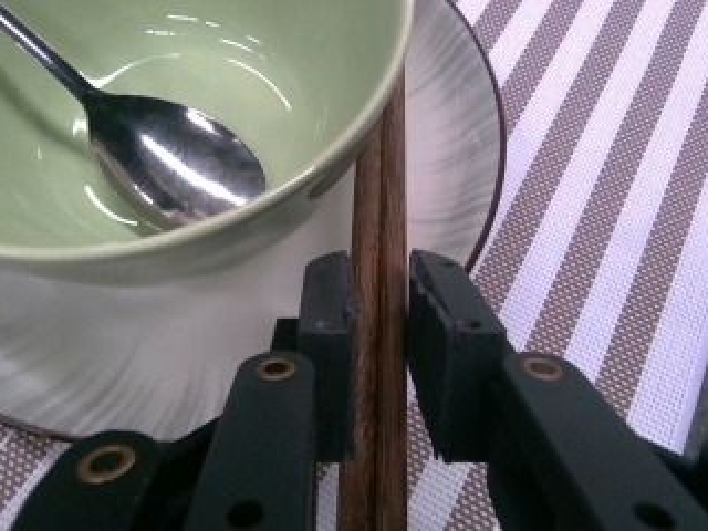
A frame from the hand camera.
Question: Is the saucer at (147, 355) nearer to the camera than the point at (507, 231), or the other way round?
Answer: the saucer at (147, 355)

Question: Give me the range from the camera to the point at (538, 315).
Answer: 15.3 centimeters

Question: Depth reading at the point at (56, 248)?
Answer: 7.3 centimeters

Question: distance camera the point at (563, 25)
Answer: 20.0 centimeters

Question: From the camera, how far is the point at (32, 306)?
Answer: 12.5 centimeters

